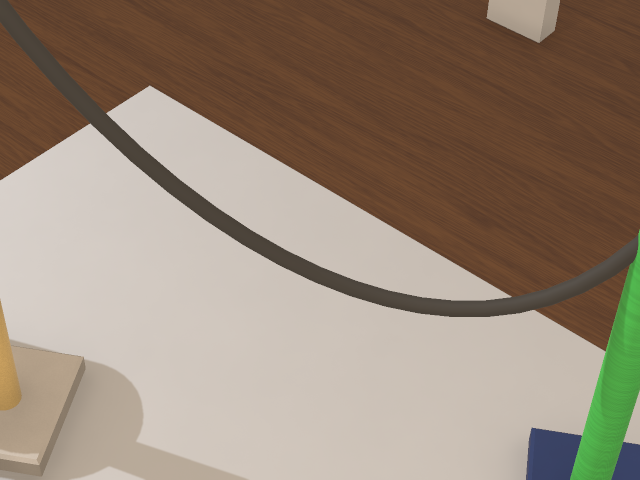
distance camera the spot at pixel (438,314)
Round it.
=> Approximately 0.61 m.
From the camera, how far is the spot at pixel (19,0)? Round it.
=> Its depth is about 2.25 m.
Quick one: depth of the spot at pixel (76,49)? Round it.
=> Its depth is about 2.15 m.
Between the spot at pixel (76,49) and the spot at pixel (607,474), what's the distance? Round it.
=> I get 1.65 m.
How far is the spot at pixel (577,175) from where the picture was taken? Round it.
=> The depth is 1.95 m.
